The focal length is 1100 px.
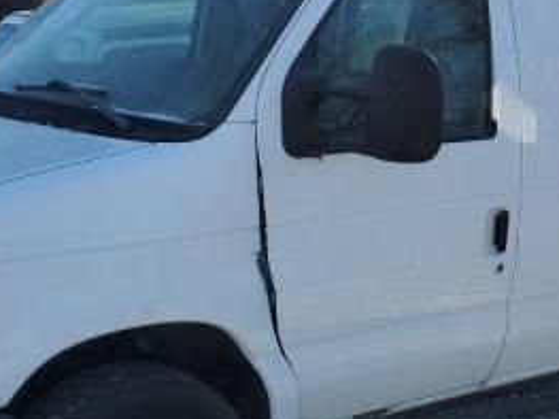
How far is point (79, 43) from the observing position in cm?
396

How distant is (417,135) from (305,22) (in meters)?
0.52

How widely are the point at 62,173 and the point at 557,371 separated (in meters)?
2.35

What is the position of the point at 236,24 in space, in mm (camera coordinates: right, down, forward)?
(-134, -583, 3528)

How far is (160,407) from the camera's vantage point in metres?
3.20

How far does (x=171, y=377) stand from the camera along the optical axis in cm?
326

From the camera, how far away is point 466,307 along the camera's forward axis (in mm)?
3914

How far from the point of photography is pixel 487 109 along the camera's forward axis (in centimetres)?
387

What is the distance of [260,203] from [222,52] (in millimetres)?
504

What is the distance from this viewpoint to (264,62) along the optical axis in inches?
132

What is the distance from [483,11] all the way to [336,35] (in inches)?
26.2

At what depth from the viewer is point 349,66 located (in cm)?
357

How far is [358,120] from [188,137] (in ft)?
1.81

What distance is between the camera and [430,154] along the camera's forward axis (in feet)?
10.8

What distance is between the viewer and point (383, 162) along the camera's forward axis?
3541 mm

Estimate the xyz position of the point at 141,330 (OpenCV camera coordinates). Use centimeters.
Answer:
(-41, 36, 323)

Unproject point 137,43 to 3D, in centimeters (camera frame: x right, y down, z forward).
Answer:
(-48, -56, 377)
